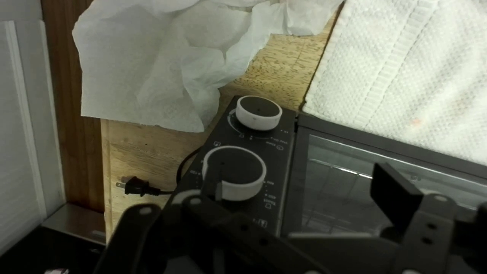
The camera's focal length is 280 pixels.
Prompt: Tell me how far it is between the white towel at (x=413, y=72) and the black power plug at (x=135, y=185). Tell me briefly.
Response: Estimated: 14.9in.

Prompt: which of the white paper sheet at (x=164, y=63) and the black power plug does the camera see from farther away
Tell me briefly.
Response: The black power plug is further away.

